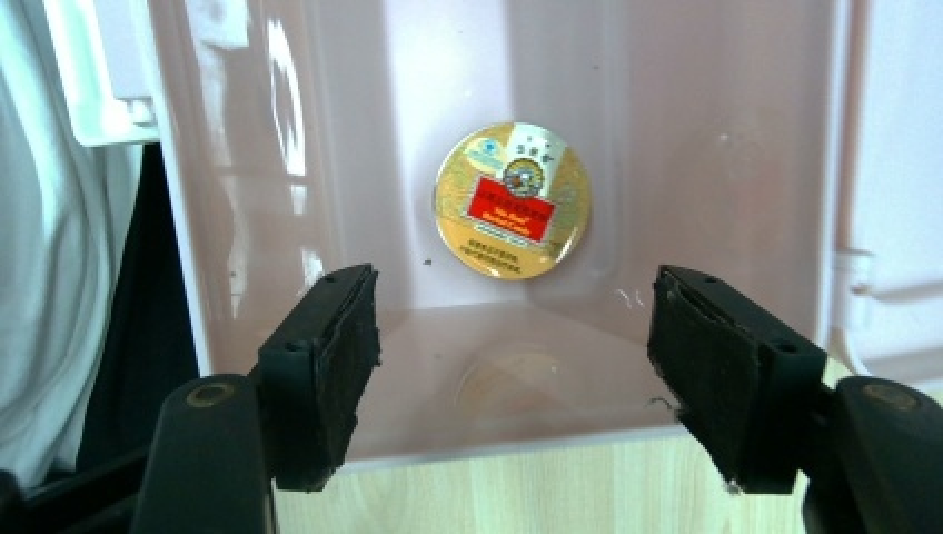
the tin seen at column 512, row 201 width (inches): 3
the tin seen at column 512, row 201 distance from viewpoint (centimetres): 21
